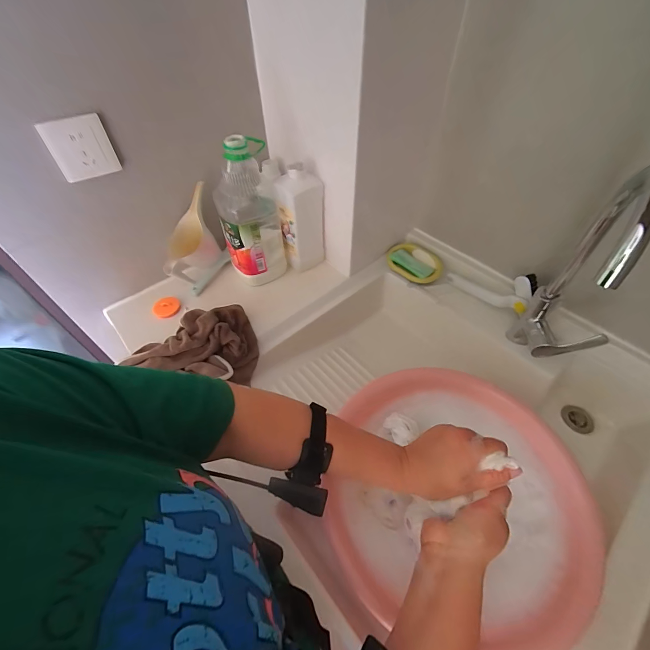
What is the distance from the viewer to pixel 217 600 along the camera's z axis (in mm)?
208

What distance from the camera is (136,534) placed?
197 millimetres

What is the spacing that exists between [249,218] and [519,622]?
70.2cm

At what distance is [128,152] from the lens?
1.905 ft

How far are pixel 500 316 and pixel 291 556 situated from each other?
574 mm

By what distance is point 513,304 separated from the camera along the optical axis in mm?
646

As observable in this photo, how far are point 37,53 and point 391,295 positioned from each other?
2.230 ft

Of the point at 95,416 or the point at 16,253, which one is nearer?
the point at 95,416

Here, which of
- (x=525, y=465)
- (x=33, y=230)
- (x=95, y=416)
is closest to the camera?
(x=95, y=416)

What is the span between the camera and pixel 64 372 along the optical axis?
240 millimetres

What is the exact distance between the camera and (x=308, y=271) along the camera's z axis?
756 millimetres

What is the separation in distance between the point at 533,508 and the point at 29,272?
92.1 centimetres

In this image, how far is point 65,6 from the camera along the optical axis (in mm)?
315

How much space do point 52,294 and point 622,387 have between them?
1.100 metres

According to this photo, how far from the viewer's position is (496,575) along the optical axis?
1.364 ft

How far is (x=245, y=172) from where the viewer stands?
59.7cm

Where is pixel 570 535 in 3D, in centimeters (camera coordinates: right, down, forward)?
(33.8, 29.0, 44.0)

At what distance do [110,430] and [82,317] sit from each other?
1.815 feet

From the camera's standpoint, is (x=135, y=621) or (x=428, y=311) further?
(x=428, y=311)

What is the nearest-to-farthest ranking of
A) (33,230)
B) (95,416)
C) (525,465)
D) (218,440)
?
(95,416)
(218,440)
(525,465)
(33,230)

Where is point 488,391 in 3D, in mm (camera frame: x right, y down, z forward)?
(276, 112, 538)

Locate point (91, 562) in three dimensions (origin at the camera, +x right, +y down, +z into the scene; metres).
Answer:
(-0.127, 0.129, 0.173)

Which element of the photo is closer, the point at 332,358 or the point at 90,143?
the point at 90,143
